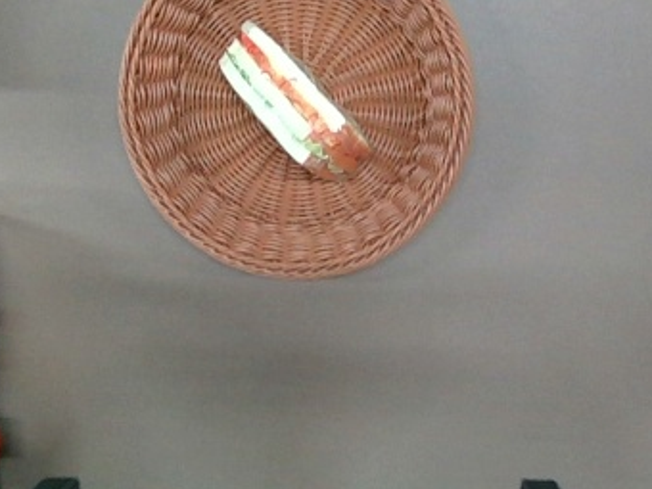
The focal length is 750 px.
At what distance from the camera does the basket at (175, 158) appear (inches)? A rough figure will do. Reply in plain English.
In this image, the depth of the basket at (175, 158) is roughly 26 in.
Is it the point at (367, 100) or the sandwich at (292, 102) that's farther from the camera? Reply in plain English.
Between the point at (367, 100) and the sandwich at (292, 102), the more distant from the lens is the point at (367, 100).
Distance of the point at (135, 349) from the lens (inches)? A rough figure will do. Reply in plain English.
The point at (135, 349) sits 29 in from the camera.
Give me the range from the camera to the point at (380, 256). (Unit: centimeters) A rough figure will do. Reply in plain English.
The point at (380, 256) has a depth from the camera of 64 cm.
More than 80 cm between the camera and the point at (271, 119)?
No.
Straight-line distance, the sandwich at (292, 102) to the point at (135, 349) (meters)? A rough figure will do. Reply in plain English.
From the sandwich at (292, 102) to the point at (135, 349) it is 0.31 m.
